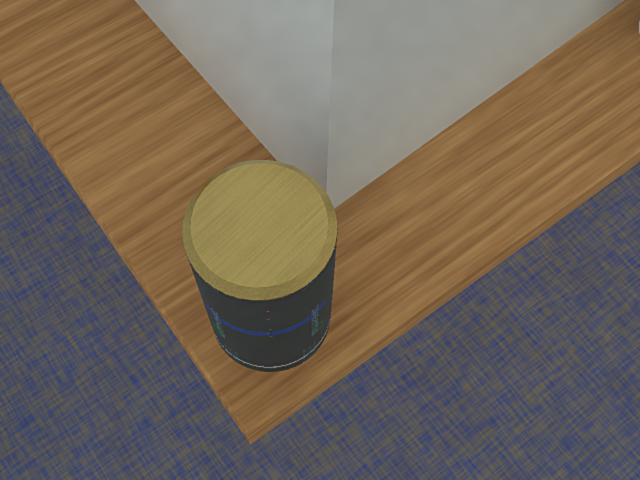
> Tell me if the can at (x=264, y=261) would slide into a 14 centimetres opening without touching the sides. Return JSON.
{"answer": true}
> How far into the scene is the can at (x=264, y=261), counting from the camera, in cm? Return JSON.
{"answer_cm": 33.4}
